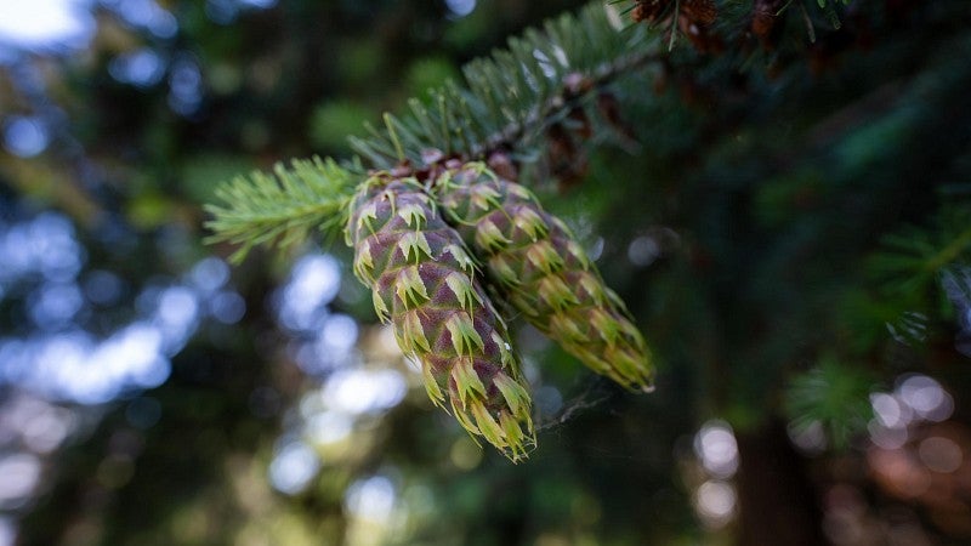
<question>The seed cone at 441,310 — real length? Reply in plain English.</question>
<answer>The longest measurement of the seed cone at 441,310 is around 6.7 cm.</answer>
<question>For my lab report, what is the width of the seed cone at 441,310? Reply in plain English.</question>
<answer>The estimated width of the seed cone at 441,310 is 2.1 cm.</answer>
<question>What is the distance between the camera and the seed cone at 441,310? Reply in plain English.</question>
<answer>Seen from the camera, the seed cone at 441,310 lies at a depth of 20.4 cm.</answer>
